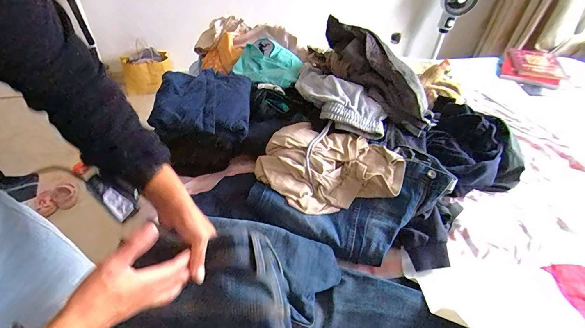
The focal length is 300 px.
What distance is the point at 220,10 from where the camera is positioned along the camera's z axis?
1.576 m

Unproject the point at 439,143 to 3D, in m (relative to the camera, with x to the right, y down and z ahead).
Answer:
(0.384, -0.055, 0.791)

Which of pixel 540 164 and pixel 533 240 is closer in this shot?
pixel 533 240

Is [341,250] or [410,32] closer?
[341,250]

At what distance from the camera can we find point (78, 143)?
359 mm

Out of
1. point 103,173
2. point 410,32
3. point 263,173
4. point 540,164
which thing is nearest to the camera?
point 103,173

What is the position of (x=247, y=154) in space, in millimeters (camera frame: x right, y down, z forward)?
(-110, -22, 727)

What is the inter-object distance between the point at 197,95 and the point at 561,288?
2.841 feet

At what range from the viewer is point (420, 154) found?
72.6 centimetres

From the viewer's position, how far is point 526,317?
21.73 inches

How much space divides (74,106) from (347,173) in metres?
0.518

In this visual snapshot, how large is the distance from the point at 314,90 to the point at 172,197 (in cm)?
51.8

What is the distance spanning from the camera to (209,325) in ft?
1.260

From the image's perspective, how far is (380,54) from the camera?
0.790m

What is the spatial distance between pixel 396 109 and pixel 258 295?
1.897ft

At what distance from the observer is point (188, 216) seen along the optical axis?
38.4cm

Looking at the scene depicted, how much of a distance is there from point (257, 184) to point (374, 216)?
0.259m

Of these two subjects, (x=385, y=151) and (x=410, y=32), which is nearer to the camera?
(x=385, y=151)

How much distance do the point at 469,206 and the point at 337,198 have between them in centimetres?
34.2

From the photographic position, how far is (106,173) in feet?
1.220

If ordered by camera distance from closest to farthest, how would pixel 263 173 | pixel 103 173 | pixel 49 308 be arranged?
pixel 103 173, pixel 49 308, pixel 263 173

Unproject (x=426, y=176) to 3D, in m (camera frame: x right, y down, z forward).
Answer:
(0.293, 0.027, 0.660)

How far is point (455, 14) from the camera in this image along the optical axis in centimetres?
202.5
